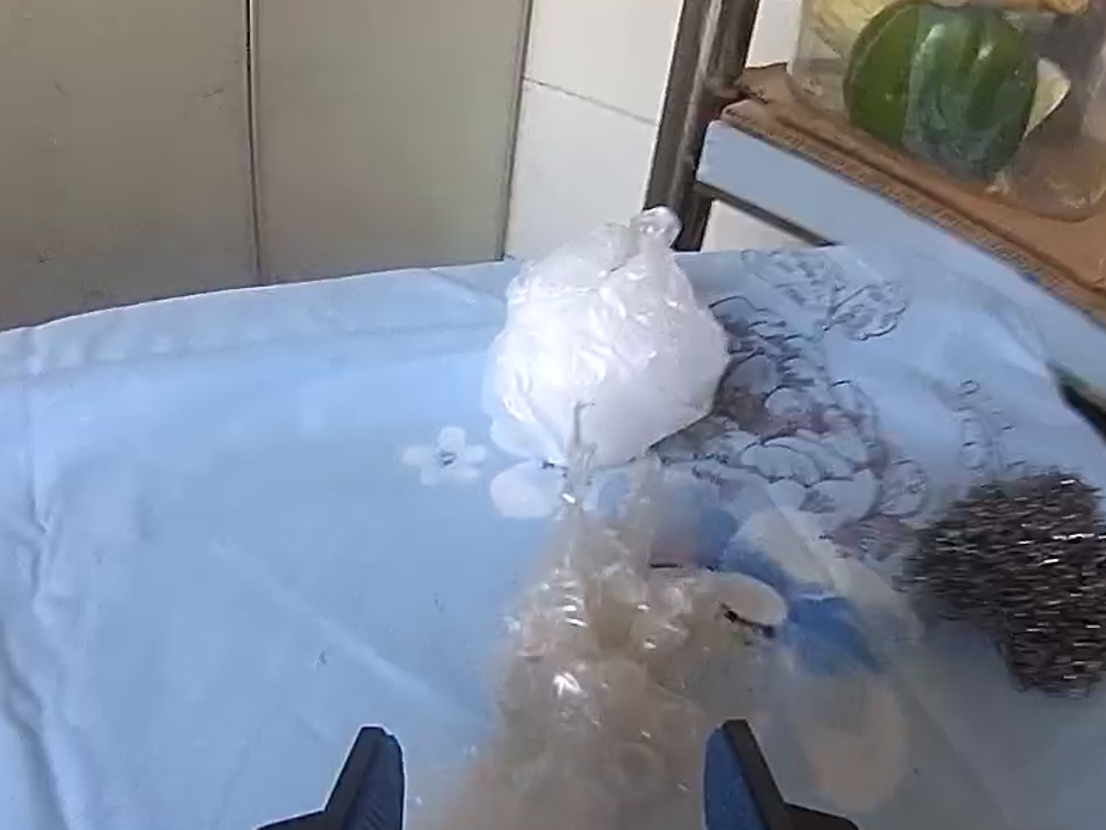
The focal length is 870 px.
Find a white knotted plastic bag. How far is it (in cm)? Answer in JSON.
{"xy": [602, 358], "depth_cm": 21.0}
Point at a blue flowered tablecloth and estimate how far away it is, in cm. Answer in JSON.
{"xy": [6, 646], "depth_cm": 17.2}
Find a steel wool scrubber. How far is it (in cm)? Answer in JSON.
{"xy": [1037, 583], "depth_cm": 19.4}
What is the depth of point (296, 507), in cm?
21.5
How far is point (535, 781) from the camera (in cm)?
13.8
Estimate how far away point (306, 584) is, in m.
0.200
